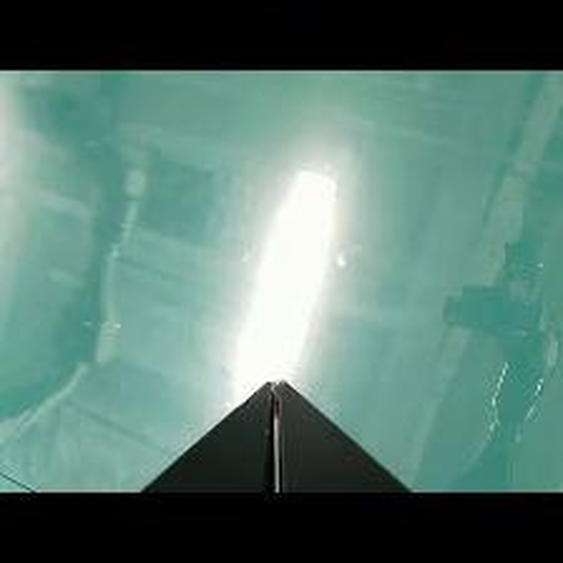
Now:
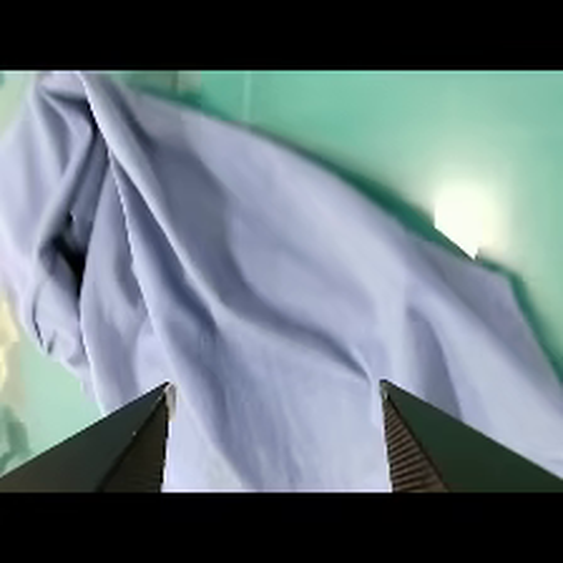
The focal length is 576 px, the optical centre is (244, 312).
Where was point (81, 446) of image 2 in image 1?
on the gripper
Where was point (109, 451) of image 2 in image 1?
on the gripper
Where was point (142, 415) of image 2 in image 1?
on the gripper
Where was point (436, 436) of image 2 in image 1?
on the gripper
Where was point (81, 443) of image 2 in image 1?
on the gripper
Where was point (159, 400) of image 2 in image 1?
on the gripper
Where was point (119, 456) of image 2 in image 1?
on the gripper
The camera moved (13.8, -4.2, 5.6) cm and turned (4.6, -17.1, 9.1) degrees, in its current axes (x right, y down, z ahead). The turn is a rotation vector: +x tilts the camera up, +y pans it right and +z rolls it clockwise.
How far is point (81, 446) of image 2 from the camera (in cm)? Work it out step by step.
Same point in image 1: it moves with the camera, so can't triangulate
Depth by eye ~ 12.2 cm
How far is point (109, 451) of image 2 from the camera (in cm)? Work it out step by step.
Same point in image 1: it moves with the camera, so can't triangulate
Depth by eye ~ 12.1 cm
